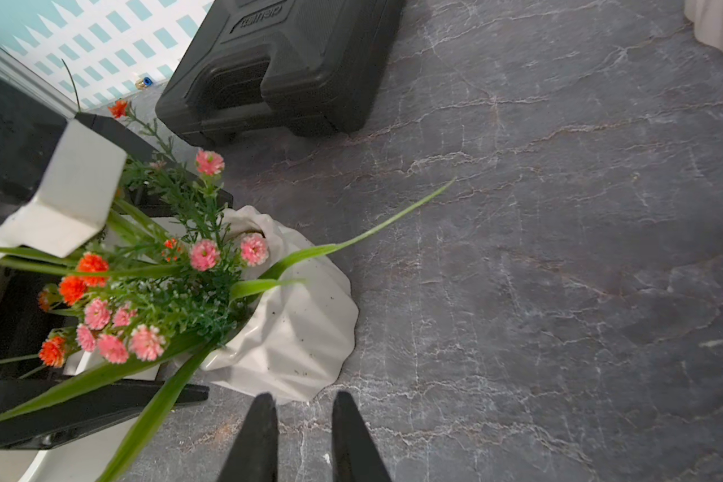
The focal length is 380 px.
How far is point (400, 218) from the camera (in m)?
0.25
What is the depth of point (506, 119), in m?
0.24
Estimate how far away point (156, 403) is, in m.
0.14
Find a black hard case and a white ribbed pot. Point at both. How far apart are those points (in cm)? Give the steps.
Black hard case: at (288, 37), depth ~ 31.2 cm
White ribbed pot: at (288, 325), depth ~ 17.7 cm
Gap across the image ~ 18.2 cm
Depth gap = 31.2 - 17.7 = 13.5 cm
Distance = sqrt(gap across the image**2 + depth gap**2) = sqrt(18.2**2 + 13.5**2) = 22.7 cm
